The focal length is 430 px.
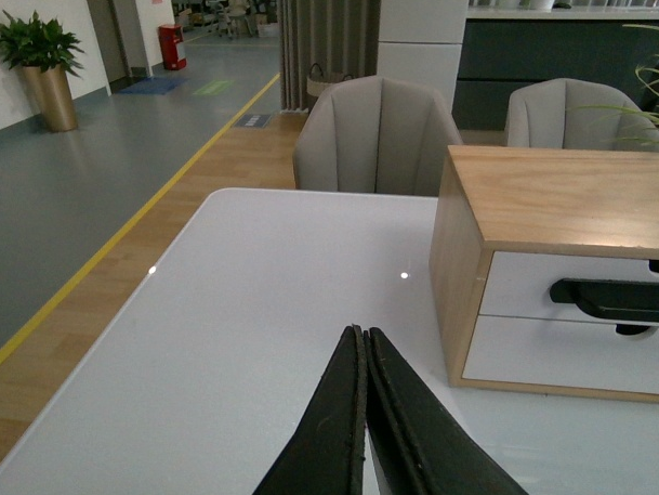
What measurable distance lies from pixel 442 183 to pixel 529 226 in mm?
228

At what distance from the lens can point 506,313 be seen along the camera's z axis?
0.444 metres

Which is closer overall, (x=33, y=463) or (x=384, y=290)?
(x=33, y=463)

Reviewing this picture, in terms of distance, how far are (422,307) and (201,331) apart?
0.326 m

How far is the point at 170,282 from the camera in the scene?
0.699m

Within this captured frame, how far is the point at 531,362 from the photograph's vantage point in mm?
476

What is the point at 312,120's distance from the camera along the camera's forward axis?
1.107 meters

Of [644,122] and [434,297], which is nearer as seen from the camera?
[434,297]

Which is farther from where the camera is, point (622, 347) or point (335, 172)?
point (335, 172)

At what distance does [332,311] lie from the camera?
0.645 metres

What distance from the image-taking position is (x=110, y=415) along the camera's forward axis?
48.6 cm

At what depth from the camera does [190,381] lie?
20.83 inches

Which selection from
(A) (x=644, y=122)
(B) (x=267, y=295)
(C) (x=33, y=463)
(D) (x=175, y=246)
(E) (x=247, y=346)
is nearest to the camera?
(C) (x=33, y=463)

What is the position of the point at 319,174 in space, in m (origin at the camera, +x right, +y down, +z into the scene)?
(-0.026, -0.190, 1.136)

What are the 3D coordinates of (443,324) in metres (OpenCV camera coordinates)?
(0.150, 0.101, 0.571)

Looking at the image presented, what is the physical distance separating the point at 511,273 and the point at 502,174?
17.1 centimetres

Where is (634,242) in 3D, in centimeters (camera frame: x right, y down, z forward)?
(28.4, -0.5, 40.3)

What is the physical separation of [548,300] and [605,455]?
17.9 cm

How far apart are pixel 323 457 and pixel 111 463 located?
47.9 centimetres

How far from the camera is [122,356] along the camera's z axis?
56.0 centimetres

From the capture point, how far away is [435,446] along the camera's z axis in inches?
2.51

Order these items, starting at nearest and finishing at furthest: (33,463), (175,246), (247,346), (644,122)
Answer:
(33,463) < (247,346) < (175,246) < (644,122)

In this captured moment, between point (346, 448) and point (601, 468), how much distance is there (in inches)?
19.83
